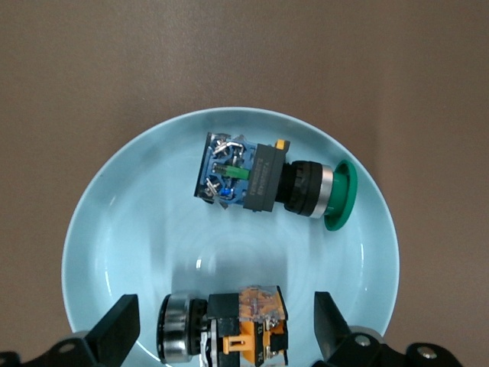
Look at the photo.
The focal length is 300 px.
What left-right and up-down translation of the end effector aligns it with the light blue plate at (145, 238), leaving depth alone?
Answer: Left 5.0 centimetres, up 3.0 centimetres
What is the depth gap between the gripper fingertips and the light blue plate at (145, 238), along the approach direction only?
Answer: 1.3 centimetres
